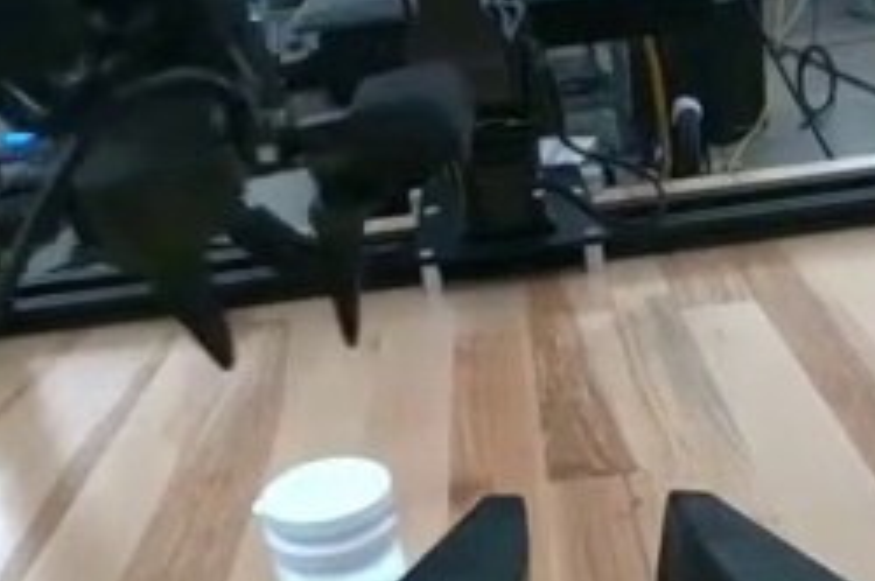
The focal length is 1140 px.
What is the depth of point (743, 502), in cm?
45.3
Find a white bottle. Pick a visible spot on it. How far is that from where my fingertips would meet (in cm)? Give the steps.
Where the fingertips would meet: at (605, 549), depth ≈ 10.9 cm
White bottle: at (323, 505), depth ≈ 32.2 cm
Forward = object depth - fingertip depth = 32.2 - 10.9 = 21.3 cm
Right of the fingertips ≈ -5.9 cm
Down from the fingertips ≈ 2.4 cm
Distance = sqrt(forward^2 + right^2 + down^2) = sqrt(21.3^2 + (-5.9)^2 + 2.4^2) = 22.2 cm
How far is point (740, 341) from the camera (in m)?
0.60
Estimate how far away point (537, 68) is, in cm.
71.0
